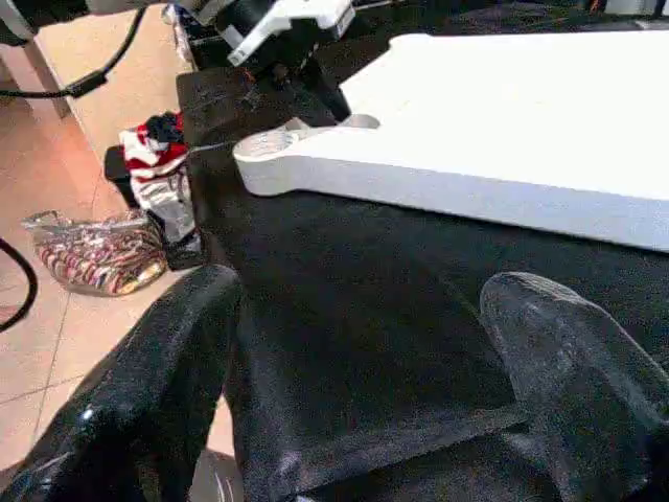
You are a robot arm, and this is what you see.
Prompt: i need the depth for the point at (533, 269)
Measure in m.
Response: 0.241

